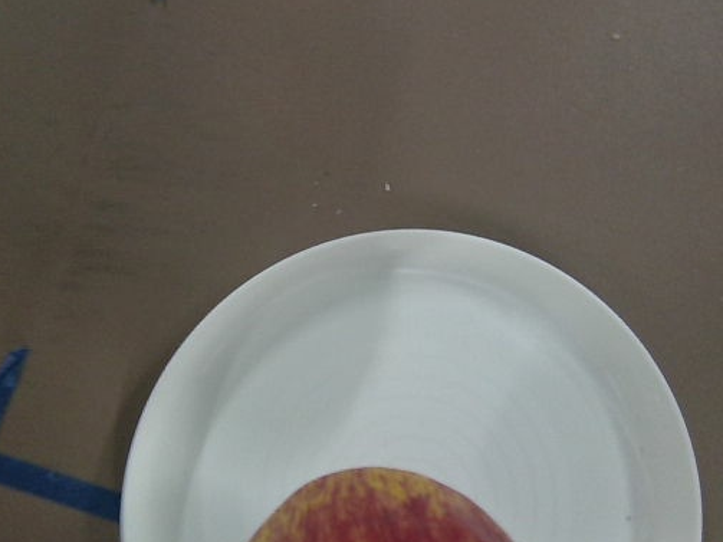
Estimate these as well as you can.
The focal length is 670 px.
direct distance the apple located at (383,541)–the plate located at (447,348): 101 mm
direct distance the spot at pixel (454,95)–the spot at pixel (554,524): 157 mm
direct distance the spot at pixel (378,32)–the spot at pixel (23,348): 170 mm
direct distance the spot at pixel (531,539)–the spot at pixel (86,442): 157 mm
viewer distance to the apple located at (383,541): 146 mm
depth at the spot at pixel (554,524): 236 mm
